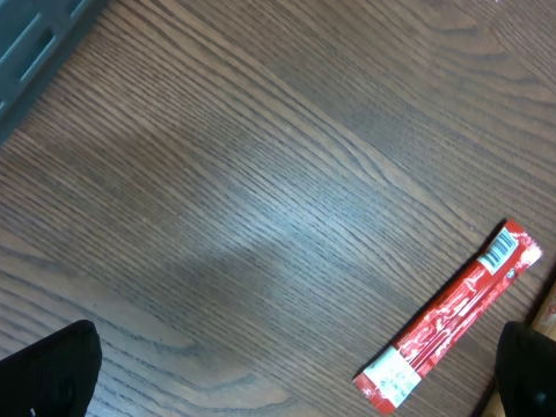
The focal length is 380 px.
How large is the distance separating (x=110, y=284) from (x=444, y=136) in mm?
231

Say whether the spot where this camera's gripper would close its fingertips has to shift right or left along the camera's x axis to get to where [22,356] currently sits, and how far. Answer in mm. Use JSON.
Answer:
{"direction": "left", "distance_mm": 53}

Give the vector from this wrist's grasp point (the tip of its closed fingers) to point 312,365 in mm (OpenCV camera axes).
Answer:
(18, 64, 137)

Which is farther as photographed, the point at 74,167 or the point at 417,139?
the point at 417,139

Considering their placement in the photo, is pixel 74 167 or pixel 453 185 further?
pixel 453 185

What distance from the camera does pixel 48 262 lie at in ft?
0.681

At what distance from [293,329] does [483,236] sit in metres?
0.147

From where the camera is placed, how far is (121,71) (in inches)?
8.54

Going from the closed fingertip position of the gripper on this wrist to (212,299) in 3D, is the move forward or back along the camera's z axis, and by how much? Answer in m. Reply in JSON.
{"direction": "forward", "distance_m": 0.127}

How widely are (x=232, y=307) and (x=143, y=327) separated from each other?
0.167ft

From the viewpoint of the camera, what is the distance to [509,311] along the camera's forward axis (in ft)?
0.849

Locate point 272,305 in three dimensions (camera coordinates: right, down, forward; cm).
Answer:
(-0.3, 5.9, 22.9)

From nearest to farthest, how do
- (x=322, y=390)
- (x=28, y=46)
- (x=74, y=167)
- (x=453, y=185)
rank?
(x=28, y=46) < (x=74, y=167) < (x=322, y=390) < (x=453, y=185)

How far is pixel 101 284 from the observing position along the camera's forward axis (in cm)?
21.2

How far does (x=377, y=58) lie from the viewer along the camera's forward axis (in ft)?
0.808

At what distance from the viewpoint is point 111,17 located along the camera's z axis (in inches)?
8.54

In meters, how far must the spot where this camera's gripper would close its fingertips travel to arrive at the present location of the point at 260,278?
0.134

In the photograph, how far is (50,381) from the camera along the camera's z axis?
7.9 centimetres

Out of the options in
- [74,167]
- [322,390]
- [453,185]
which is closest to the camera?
[74,167]

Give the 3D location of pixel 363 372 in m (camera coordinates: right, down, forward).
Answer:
(0.054, 0.103, 0.234)

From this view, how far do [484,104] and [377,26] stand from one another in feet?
0.312

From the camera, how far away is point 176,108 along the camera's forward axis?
22.2cm

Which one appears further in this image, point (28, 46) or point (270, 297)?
point (270, 297)

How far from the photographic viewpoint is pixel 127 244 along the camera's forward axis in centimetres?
21.5

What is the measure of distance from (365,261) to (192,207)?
0.113 meters

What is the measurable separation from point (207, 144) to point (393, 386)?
189 mm

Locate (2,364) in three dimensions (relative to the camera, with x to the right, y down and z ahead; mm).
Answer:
(-52, 29, 72)
